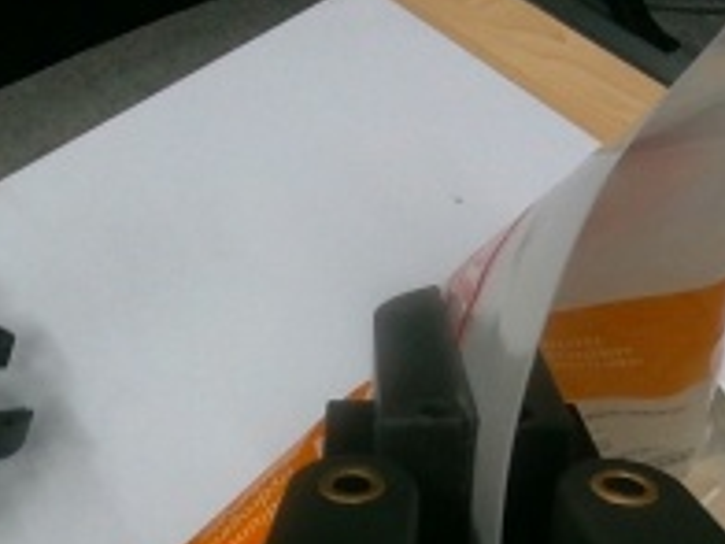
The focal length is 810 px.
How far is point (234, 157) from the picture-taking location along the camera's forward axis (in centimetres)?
45.9

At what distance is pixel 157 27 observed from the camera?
1553mm

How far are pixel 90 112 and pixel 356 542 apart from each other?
1487 mm

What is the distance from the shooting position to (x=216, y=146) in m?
0.466

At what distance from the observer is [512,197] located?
0.422m

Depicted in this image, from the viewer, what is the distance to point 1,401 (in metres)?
0.375

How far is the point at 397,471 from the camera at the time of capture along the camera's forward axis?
7.4 centimetres

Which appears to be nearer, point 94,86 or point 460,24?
point 460,24

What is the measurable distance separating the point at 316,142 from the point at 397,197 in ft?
0.209

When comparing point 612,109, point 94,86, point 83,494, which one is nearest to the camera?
point 83,494

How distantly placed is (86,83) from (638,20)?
99.4 centimetres

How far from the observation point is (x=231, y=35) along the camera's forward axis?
152.6 centimetres

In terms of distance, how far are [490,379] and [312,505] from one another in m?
0.026

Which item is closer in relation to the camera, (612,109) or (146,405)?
(146,405)

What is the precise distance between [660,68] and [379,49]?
3.569ft

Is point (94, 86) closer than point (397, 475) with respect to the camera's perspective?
No

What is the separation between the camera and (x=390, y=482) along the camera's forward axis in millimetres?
72

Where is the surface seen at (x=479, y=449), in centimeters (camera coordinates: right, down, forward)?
(1.2, 1.8, 8.2)

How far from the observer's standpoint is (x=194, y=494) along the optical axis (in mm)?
340

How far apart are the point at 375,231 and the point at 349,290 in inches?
1.53

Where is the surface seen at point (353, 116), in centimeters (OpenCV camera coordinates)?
(-0.5, -8.9, 47.0)

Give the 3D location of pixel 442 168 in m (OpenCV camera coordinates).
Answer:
(0.043, -0.056, 0.440)

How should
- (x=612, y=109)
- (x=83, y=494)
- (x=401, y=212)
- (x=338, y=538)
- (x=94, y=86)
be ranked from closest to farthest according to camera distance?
(x=338, y=538) < (x=83, y=494) < (x=401, y=212) < (x=612, y=109) < (x=94, y=86)
